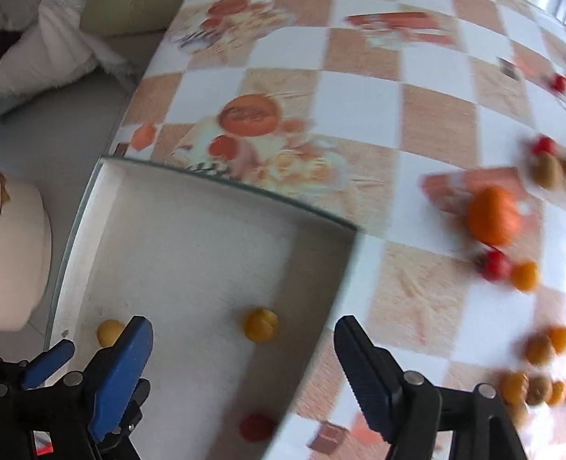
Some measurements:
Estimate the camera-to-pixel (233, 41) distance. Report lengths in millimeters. 235 mm, roughly.
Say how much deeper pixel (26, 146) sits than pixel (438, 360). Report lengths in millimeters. 1025 mm, approximately.
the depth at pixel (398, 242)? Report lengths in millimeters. 172 mm, roughly.
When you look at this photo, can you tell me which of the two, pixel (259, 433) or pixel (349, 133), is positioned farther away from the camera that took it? Pixel (349, 133) is deeper.
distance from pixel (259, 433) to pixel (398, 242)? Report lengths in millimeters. I get 149 mm.
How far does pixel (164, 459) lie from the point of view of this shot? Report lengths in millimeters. The depth is 164 mm.
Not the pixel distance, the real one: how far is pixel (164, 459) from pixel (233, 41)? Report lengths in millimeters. Roughly 388 mm in a straight line.
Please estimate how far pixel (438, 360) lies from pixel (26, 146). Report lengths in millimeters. About 2052 mm.
